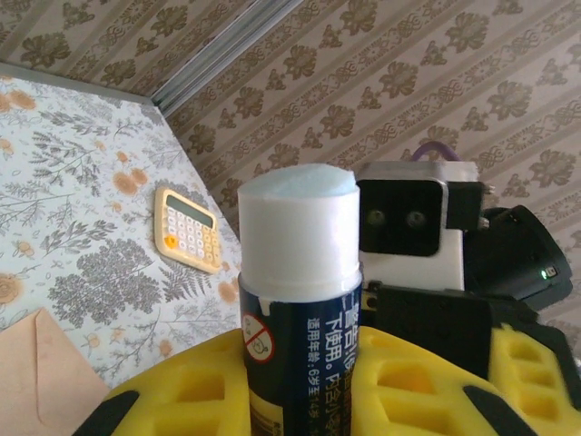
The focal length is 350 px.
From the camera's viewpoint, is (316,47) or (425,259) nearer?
(425,259)

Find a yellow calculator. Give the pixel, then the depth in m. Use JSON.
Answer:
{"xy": [186, 229], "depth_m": 0.560}

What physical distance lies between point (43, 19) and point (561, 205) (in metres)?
0.855

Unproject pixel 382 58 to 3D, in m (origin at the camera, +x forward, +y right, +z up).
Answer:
(0.663, 0.168, 0.301)

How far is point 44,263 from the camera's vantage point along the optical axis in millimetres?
364

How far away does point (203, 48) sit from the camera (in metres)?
0.721

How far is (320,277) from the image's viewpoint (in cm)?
6.1

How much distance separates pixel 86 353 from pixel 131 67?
0.517m

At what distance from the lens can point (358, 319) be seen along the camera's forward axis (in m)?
0.070

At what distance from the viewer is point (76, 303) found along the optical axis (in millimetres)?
372

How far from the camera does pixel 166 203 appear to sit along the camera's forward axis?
55.5 centimetres

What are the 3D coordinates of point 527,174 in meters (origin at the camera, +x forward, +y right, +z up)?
(0.627, 0.420, 0.078)

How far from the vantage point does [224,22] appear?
0.683 metres

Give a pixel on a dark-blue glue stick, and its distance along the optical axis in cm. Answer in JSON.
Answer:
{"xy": [301, 272], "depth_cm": 6.0}

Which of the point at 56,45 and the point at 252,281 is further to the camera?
the point at 56,45

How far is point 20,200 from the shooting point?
1.246 ft

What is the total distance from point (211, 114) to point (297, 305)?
2.553ft

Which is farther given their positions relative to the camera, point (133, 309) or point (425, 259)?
point (133, 309)
